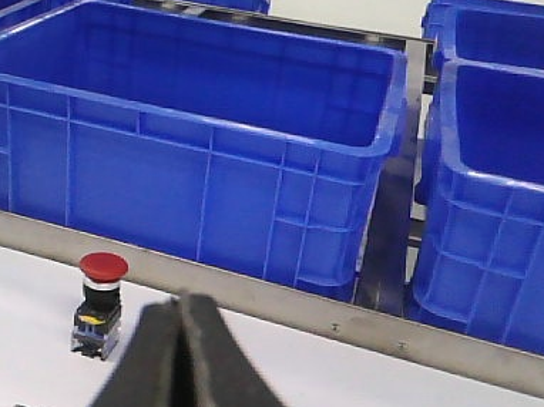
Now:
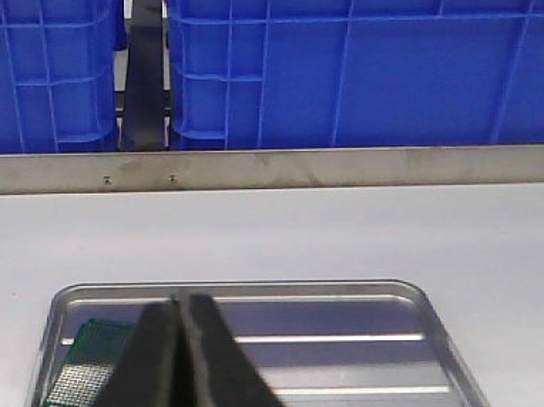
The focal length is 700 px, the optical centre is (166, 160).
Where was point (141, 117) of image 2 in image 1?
[381, 273]
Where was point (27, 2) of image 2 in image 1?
[308, 152]
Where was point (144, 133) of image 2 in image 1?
[383, 293]
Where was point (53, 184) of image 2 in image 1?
[282, 315]
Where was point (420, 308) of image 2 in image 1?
out of view
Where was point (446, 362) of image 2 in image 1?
out of view
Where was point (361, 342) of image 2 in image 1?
out of view
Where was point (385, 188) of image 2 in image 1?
out of view
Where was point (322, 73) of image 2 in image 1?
out of view
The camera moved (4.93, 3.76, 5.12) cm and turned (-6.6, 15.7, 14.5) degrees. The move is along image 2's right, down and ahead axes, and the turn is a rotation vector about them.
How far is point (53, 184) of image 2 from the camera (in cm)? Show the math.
Match in image 1: (282, 315)
Lens distortion: small
With the camera's turn undone = (282, 315) rotated by (6.6, -15.7, -14.5) degrees = (114, 222)
Disparity in x = 114 - 53 = 61 px
Pixels from centre = 114 - 166 = -52 px
Depth = (focal length × move right - pixels from centre × move ahead) / disparity = (700 × 4.93 - (-52) × 5.12) / 61 = (3451 - (-266.24)) / 61 = 3717.24 / 61 = 60.9 cm
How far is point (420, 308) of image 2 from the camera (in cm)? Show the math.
Match in image 1: out of view, so can't triangulate
Depth by eye ≈ 44.0 cm
